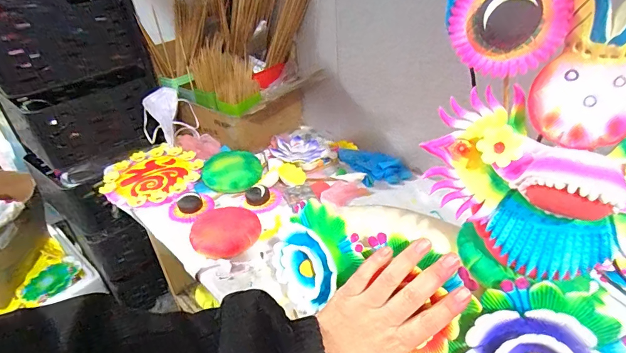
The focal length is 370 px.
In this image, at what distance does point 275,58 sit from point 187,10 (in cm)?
25.2

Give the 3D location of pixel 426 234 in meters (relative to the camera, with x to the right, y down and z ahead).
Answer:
(0.123, 0.063, 0.402)

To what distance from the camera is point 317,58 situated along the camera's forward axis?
0.82 metres

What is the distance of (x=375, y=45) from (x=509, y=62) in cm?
44.0

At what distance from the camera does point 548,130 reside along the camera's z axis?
286 mm

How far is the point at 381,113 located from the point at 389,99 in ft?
0.13

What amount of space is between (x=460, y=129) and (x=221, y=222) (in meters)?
0.42

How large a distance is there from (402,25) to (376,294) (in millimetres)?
490

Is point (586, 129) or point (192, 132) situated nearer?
point (586, 129)

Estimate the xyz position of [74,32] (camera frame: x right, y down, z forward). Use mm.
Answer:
(-447, -269, 696)

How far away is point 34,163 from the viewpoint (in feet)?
2.86

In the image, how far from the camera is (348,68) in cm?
76.7

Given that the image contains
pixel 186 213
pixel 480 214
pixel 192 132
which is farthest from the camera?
pixel 192 132

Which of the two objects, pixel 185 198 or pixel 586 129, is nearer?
pixel 586 129

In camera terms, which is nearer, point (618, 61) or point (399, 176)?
point (618, 61)

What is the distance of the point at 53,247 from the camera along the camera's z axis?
47.51 inches

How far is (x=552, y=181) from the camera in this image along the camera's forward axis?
0.25m

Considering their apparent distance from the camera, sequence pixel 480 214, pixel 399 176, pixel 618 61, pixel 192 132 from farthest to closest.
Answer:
pixel 192 132 → pixel 399 176 → pixel 480 214 → pixel 618 61

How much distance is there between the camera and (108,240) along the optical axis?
0.93 metres

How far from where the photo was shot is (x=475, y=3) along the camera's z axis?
0.940ft

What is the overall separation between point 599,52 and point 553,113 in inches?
1.89

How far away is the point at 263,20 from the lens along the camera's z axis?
0.80 metres

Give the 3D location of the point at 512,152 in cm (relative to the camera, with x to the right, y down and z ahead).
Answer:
(15.9, -1.9, 29.5)
